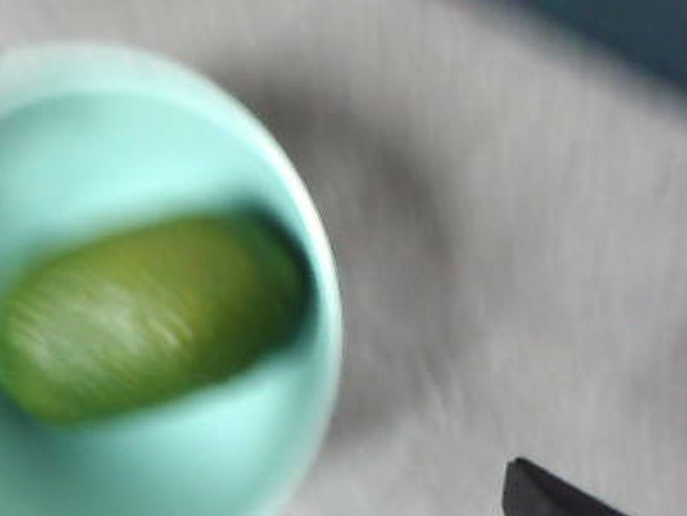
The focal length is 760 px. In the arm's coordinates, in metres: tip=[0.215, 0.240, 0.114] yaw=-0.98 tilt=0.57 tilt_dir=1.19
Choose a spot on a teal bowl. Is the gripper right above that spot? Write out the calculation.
Teal bowl: pixel (51, 146)
Where the gripper would land: (345, 442)
Error right in the image ≈ -0.063 m
Error up in the image ≈ 0.073 m
Image right, in the arm's axes = (cos(yaw), sin(yaw)) = (cos(-0.98), sin(-0.98)) = (0.557, -0.830)
Image up, in the arm's axes = (-sin(yaw), cos(yaw)) = (0.830, 0.557)
Move = error right × image right + error up × image up = -0.063 × (0.557, -0.830) + 0.073 × (0.830, 0.557) = (0.025, 0.093) m
New position = tip + move = (0.215, 0.240) + (0.025, 0.093) = (0.240, 0.333) m
Distance to move = √(0.025² + 0.093²) = 0.096 m
Lined up (within 0.02 m)? 0.096 ≥ 0.02, so no
